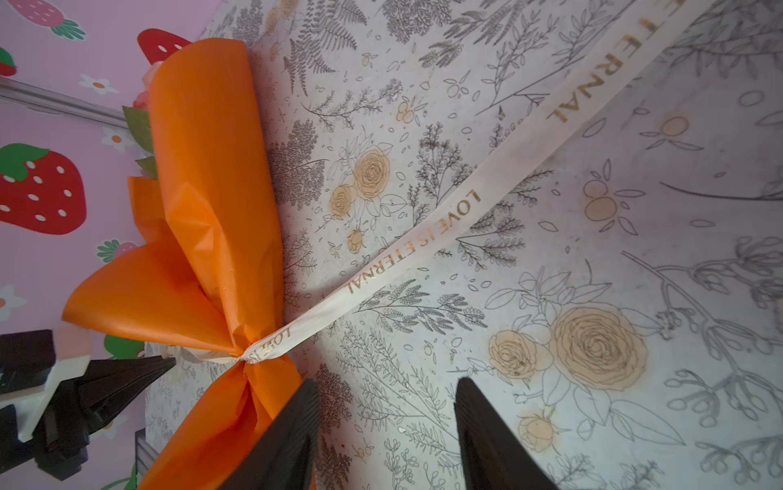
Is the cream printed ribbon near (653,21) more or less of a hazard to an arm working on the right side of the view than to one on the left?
more

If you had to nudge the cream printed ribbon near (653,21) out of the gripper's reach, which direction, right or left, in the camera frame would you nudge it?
right

